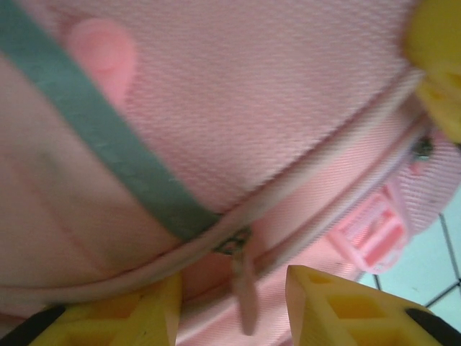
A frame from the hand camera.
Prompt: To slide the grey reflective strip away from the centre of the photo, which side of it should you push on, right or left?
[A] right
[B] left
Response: [A] right

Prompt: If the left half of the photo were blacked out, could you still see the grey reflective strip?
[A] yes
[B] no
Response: [B] no

